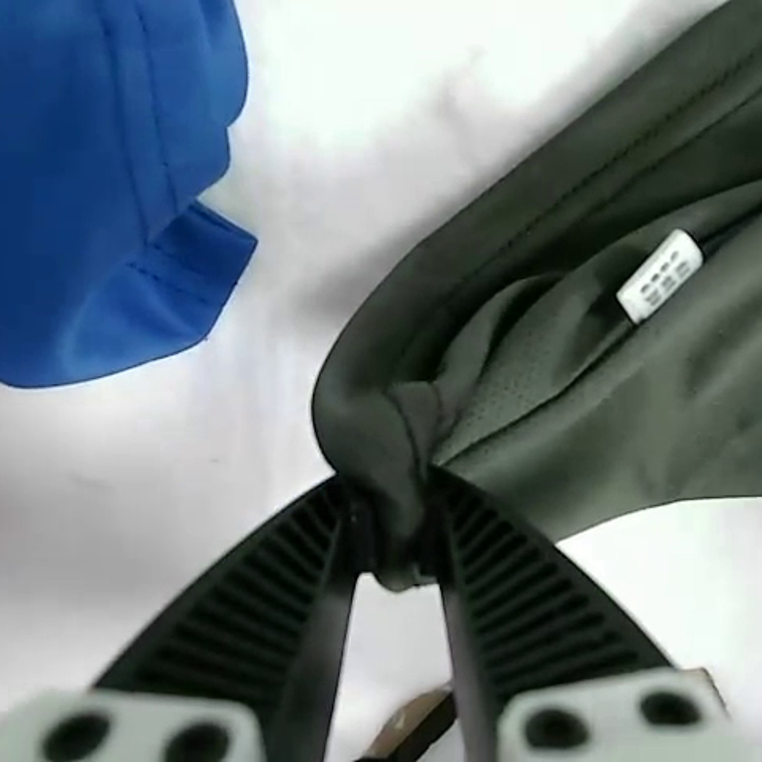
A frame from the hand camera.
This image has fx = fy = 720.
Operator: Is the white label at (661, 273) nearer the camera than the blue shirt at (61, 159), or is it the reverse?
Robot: the blue shirt
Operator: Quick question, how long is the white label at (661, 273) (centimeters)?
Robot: 1.9 cm
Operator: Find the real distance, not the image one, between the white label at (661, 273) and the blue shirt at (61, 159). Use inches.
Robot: 4.6 in
